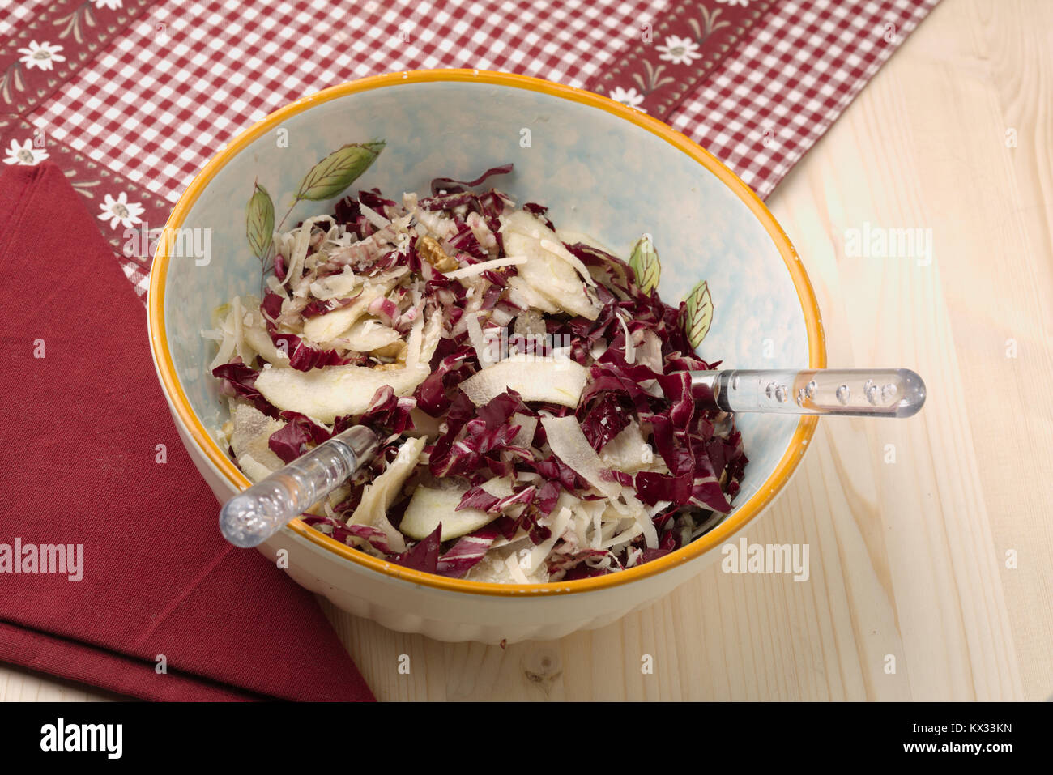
camera range to the spot at pixel column 41, row 221 (centimeters): 67.1
camera range to the transparent serving utensil handle at column 813, row 392 (centimeters): 54.2
depth at the sliced pear at column 333, row 388 (centimeters): 59.3
depth reading for the salad in bowl (centimeters): 59.5
camera depth of the white bowl with yellow rim at column 580, row 196 (centimeters): 66.7
camera-to-spot at pixel column 159, row 467 distance (centimeters): 63.0
